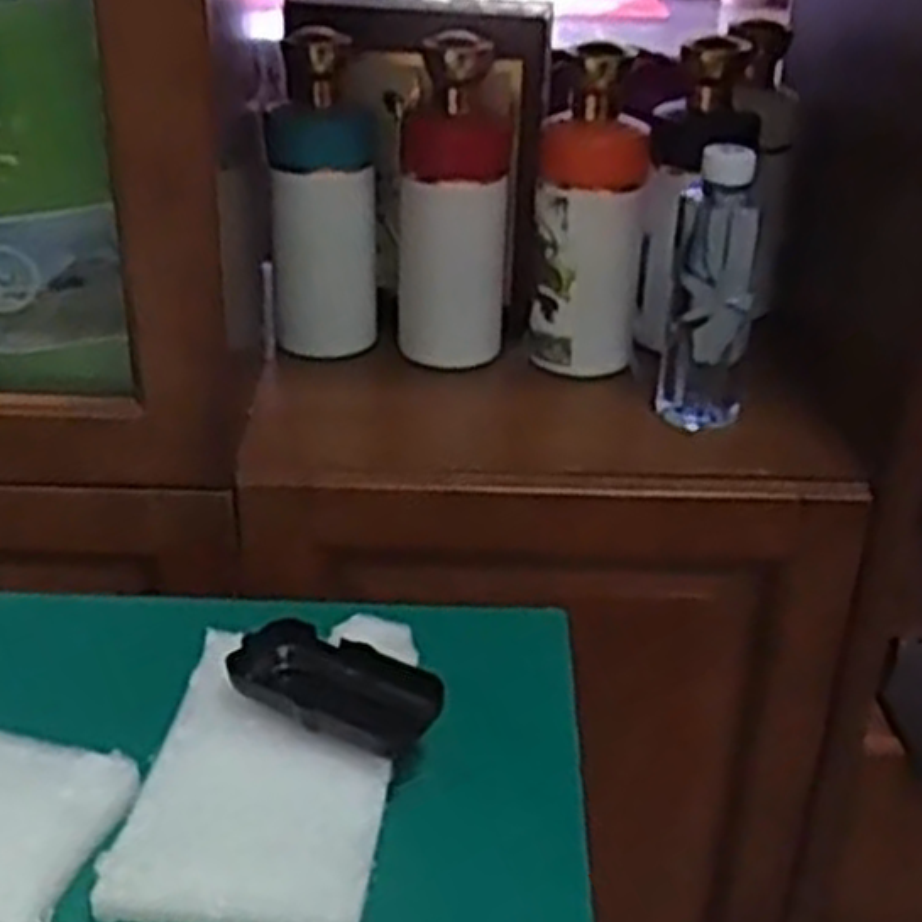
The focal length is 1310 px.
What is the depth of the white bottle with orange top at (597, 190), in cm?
93.2
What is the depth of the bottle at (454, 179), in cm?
93.5
